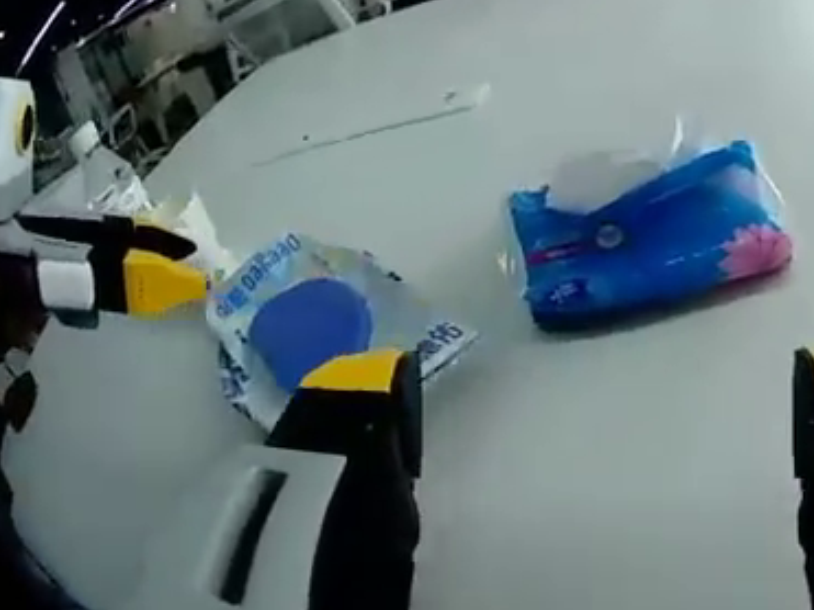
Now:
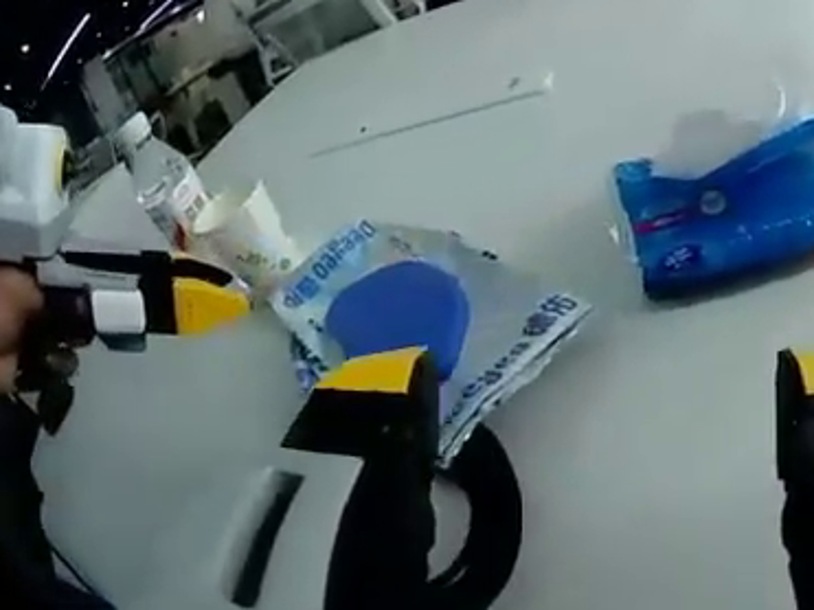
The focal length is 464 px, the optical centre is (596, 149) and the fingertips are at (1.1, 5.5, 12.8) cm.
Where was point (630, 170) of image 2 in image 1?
[525, 200]
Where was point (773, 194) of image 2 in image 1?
[675, 228]
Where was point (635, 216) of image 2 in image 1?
[528, 246]
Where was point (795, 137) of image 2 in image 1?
[698, 169]
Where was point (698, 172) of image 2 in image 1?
[590, 206]
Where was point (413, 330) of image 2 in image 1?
[318, 347]
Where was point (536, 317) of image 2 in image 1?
[424, 343]
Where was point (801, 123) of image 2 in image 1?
[703, 156]
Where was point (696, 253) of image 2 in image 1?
[582, 288]
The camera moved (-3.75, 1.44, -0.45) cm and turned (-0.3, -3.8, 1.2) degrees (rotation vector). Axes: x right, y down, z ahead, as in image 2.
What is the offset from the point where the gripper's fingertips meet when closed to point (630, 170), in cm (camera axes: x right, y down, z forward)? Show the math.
In image 1: (525, 200)
Lens distortion: small
Corrected for the turn = (525, 200) rotated by (0.3, 3.8, -1.2) degrees = (557, 198)
Shift in x = 557 − 630 = -73 px
Pixels from centre = 557 − 596 = -39 px
Depth = (focal length × move right − pixels from centre × move ahead) / shift = (464 × (-3.75) − (-39) × (-0.45)) / (-73) = (-1740 − 17.55) / (-73) = -1757.55 / (-73) = 24.1 cm
Right of the camera = (x − centre x) × depth / focal length = (630 − 596) × 24.1 / 464 = 1.8 cm
Down from the camera = (y − centre y) × depth / focal length = (170 − 149) × 24.1 / 464 = 1.1 cm
Offset = (right, down, depth) − fingertips = (1.8, 1.1, 24.1) − (1.1, 5.5, 12.8) = (0.7, -4.4, 11.3) cm
Would closing now pinch that exact spot? no
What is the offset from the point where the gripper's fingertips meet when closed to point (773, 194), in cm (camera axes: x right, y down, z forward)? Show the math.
In image 1: (675, 228)
Lens distortion: too large to triangulate
Depth by eye ≈ 23.0 cm
Right of the camera ≈ 9.3 cm
Down from the camera ≈ 2.3 cm
Offset = (right, down, depth) − fingertips = (9.3, 2.3, 23.0) − (1.1, 5.5, 12.8) = (8.2, -3.2, 10.2) cm
Would closing now pinch that exact spot? no
